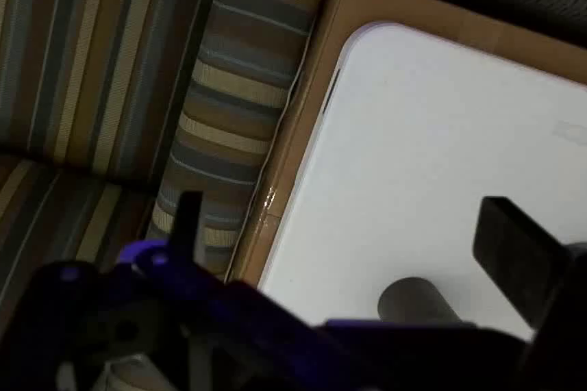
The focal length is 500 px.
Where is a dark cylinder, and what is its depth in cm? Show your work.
Pixel: (414, 305)
Opposite edges: (379, 300), (445, 300)
Apparent span = 445 - 379 = 66 px
Actual span: about 8.2 cm
Depth = focal length * actual span / apparent span = 500 * 8.2 / 66 = 62.1 cm
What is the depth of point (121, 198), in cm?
81.3
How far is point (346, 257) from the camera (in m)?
0.642
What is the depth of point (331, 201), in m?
0.619
